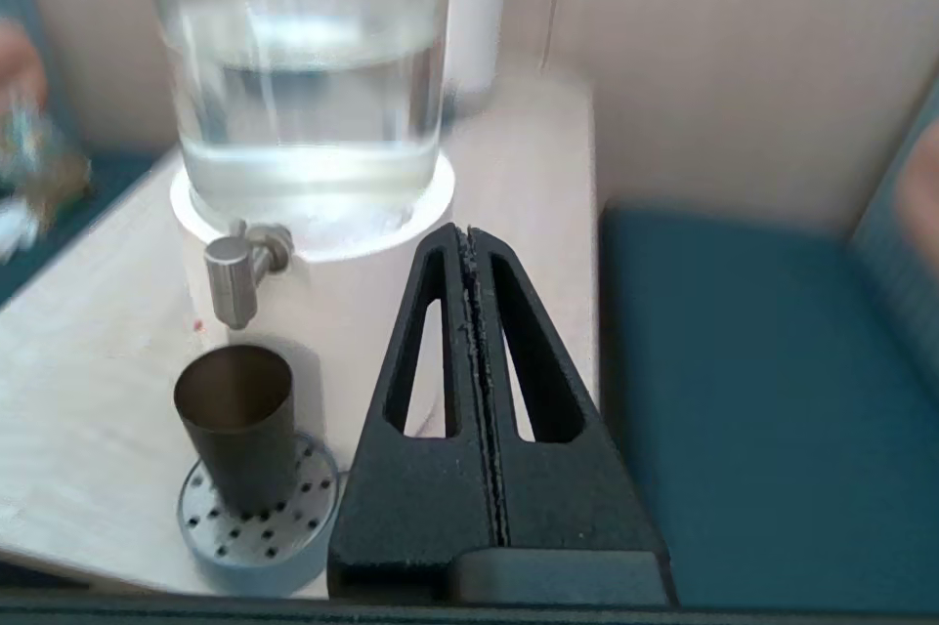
**Suppose the photo is turned upside down. Does the dispenser tap end up nearer the top than the cup?**
no

**Bucketing x into two bins where bin 0 is the right half, which does the dispenser tap fall in, column 0 or column 1?**
column 1

